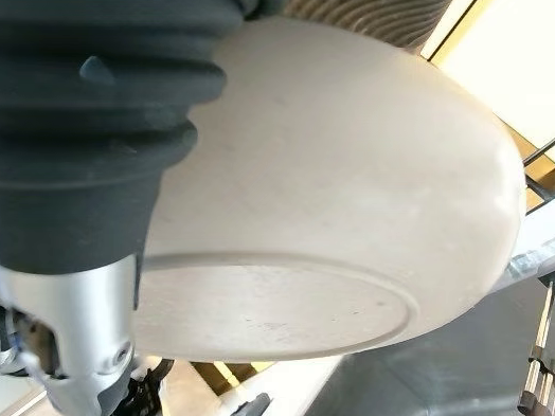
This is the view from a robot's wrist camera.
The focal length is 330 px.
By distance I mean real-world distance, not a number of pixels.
How far off is the spot at pixel (392, 103) from the spot at pixel (380, 36)? Approx. 0.024 meters.
what is distance of the spot at pixel (511, 163) to the camera Approx. 0.108 meters.
Which is nearer in depth, the spot at pixel (117, 250) or the spot at pixel (258, 268)? The spot at pixel (117, 250).
Is the spot at pixel (496, 134) out past 0.2 meters from the camera? Reply YES or NO. NO.
Let me know the depth of the spot at pixel (380, 36). Approx. 0.099 meters.
From the camera, how far is the spot at pixel (392, 103)? Approx. 0.088 meters.
Please tell me the depth of the spot at pixel (508, 157) as seen from the camera. Approx. 0.107 meters.
